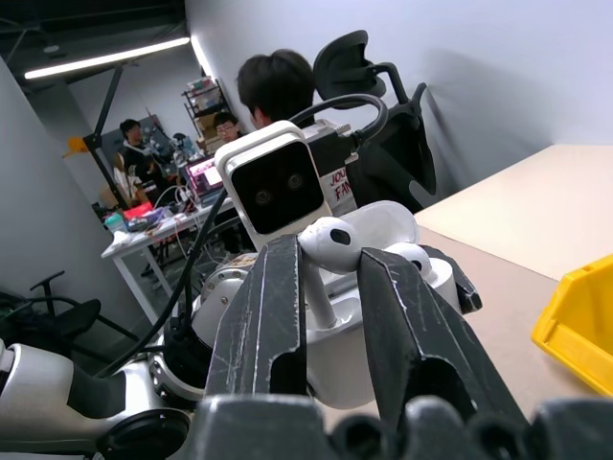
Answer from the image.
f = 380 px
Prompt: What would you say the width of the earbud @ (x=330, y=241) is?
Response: 0.017 m

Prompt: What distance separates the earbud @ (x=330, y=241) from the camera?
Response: 0.096 m

